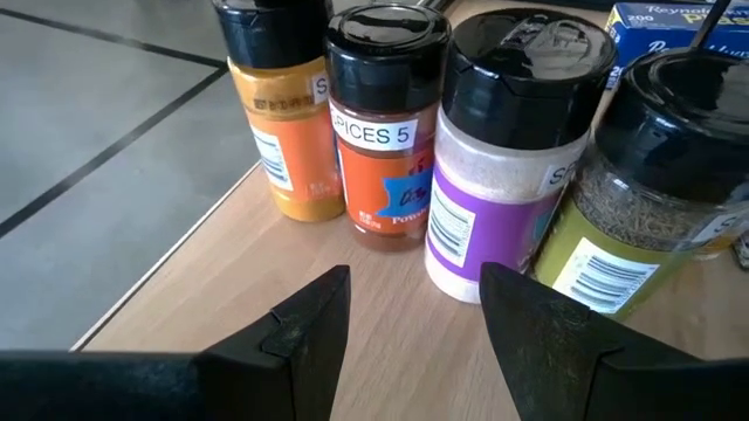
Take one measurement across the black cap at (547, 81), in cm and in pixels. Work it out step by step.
True span ≈ 4.2 cm
Edge pixels: (446, 65), (602, 91)
Span in the image = √((602 - 446)² + (91 - 65)²) = 158 px
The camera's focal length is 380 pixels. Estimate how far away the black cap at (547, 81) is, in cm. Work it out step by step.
Distance = focal length · true span / span in the image = 380 · 4.2 / 158 = 10.1 cm
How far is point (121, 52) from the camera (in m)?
2.265
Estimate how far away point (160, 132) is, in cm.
170.6
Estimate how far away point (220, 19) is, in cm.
13.5
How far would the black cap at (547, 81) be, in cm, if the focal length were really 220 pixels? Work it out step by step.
Distance = focal length · true span / span in the image = 220 · 4.2 / 158 = 5.8 cm
